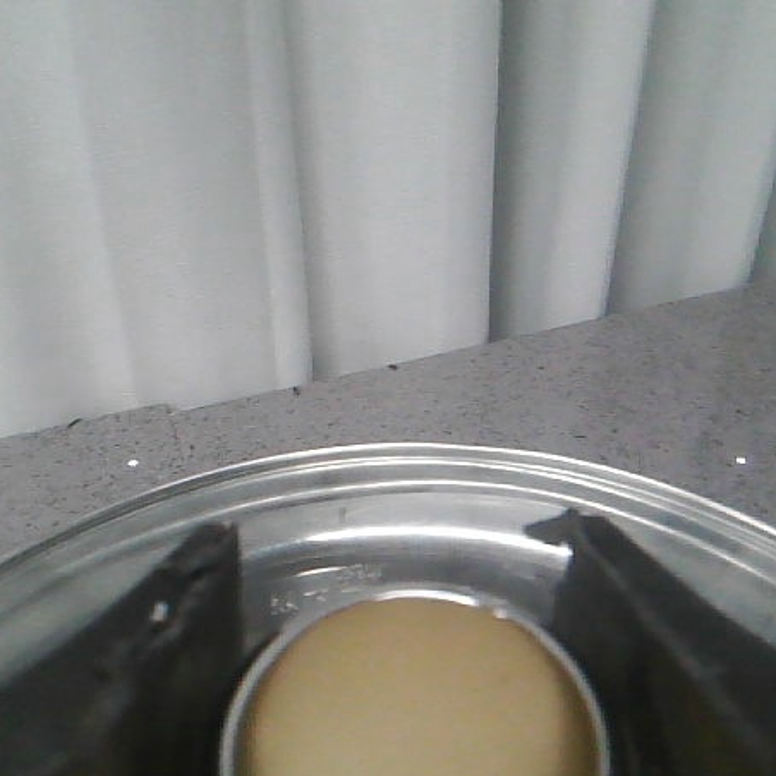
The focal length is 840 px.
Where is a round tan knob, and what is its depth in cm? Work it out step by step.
Pixel: (414, 721)
Endpoints: (230, 704), (596, 704)
Size in pixels = 596 - 230 = 366 px
Real size ≈ 3.8 cm
Distance from the camera = focal length · real size / size in pixels = 840 · 3.8 / 366 = 8.7 cm
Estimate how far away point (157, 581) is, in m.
0.095
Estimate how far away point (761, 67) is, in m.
0.548
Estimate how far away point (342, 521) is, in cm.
22.0
